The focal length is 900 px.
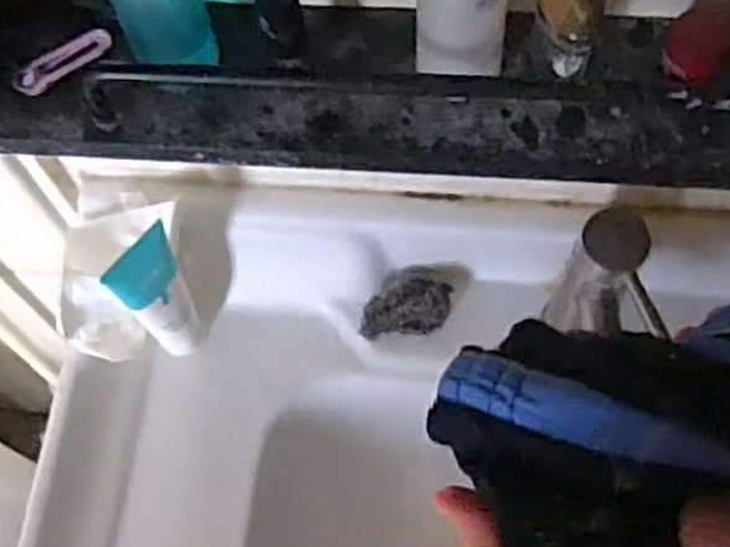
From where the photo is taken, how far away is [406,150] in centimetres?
47.1

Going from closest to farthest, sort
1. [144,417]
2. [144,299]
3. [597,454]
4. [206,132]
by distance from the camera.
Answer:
1. [597,454]
2. [206,132]
3. [144,299]
4. [144,417]

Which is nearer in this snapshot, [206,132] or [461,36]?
[461,36]

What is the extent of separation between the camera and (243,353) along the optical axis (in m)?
0.751

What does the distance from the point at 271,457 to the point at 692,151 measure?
41.5 centimetres

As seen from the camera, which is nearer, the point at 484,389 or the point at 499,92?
the point at 484,389

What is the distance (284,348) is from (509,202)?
0.219 meters

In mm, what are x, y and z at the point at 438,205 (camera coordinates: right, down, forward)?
(60, -55, 734)

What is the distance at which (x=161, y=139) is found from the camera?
490mm

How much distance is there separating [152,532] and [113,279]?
21.3 centimetres

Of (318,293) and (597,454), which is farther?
(318,293)

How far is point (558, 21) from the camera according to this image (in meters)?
0.446

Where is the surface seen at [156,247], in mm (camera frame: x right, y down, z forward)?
(-149, -18, 641)

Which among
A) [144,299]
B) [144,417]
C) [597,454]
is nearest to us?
[597,454]

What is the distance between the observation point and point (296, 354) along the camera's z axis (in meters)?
0.747

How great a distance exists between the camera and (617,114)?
1.553ft

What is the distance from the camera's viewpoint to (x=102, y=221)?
73.6 centimetres

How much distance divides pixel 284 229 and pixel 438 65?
29.1cm

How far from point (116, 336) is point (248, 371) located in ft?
0.363

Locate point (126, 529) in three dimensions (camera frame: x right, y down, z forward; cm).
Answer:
(-18.8, 20.1, 70.2)

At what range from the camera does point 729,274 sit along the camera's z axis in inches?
27.36

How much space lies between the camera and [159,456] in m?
0.725
